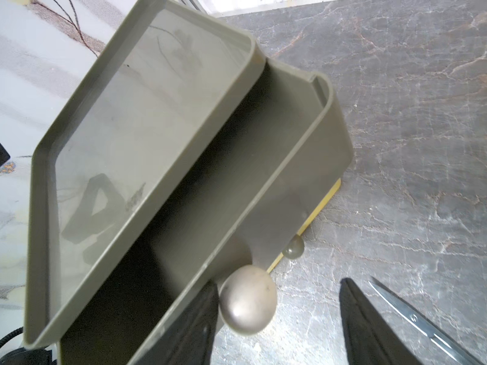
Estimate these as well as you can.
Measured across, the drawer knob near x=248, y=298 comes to 2.5 cm.
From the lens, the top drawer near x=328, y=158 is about 10.1 cm away.
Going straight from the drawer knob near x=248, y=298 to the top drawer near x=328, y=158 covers 6.9 cm.
